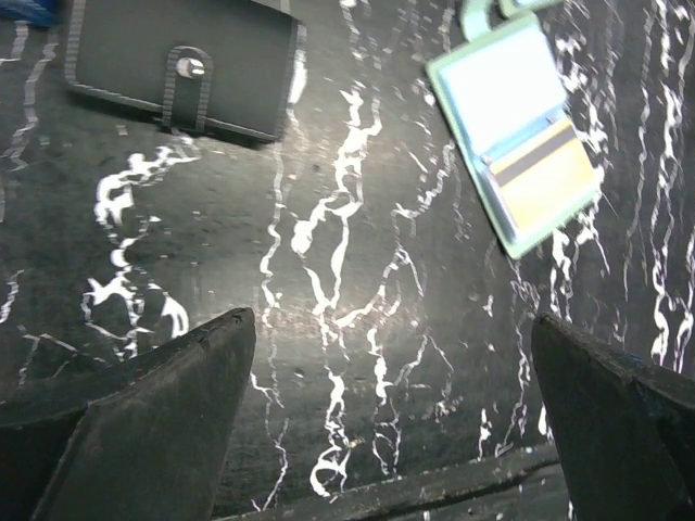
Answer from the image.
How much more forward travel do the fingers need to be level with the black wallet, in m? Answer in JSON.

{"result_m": 0.141}

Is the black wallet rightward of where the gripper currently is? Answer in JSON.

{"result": false}

